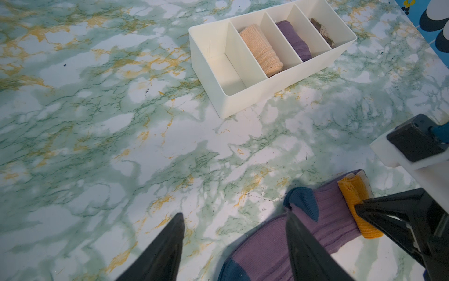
tool-frame up/down offset to the fabric at <297, 42>: Up 92 millimetres
the fabric at <297, 42> side-to-side offset relative to the gripper: Right 115 millimetres
the fabric at <297, 42> depth along approach from the gripper tips: 252 millimetres
